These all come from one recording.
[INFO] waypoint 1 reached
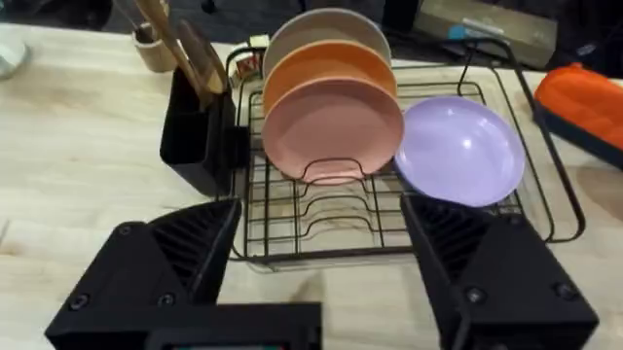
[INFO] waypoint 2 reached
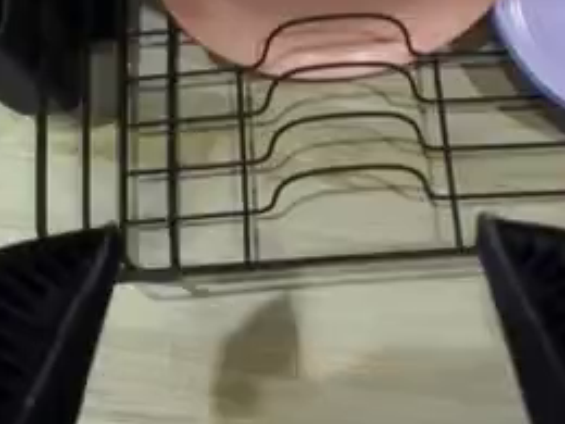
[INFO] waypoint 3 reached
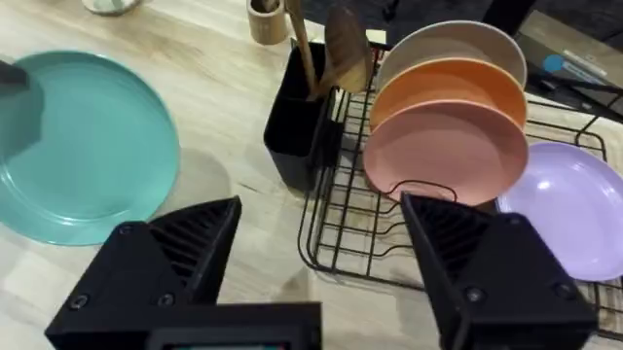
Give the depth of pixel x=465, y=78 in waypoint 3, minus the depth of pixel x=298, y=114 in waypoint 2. -2.3 in
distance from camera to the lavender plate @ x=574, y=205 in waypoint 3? Approx. 17.8 in
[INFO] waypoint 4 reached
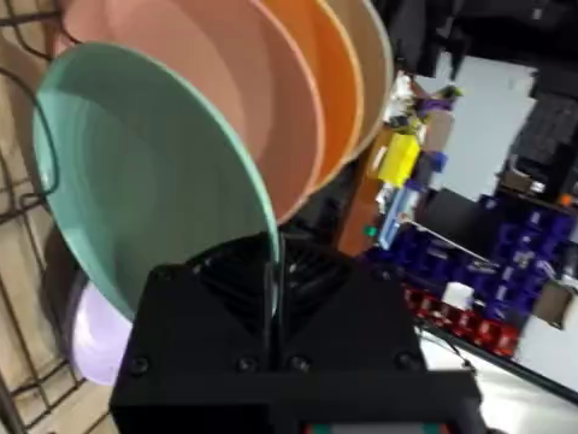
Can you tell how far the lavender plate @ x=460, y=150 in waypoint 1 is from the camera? Approx. 19.8 in
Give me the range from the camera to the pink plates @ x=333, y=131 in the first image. Approx. 17.9 in
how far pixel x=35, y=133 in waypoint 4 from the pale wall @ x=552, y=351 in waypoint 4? Approx. 190.3 in
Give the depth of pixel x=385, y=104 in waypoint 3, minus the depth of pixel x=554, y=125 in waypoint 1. -4.7 in
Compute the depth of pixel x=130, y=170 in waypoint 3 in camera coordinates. Approx. 13.6 in
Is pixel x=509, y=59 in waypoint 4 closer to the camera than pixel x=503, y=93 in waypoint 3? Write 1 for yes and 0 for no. 0
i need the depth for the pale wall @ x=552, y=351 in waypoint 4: Approx. 163.3 in
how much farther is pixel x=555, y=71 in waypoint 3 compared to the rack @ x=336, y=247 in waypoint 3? Approx. 48.3 in
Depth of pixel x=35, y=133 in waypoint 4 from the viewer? Approx. 8.9 in
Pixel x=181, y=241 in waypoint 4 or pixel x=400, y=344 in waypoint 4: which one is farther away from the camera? Pixel x=181, y=241 in waypoint 4
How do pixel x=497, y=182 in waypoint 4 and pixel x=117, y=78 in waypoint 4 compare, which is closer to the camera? Pixel x=117, y=78 in waypoint 4
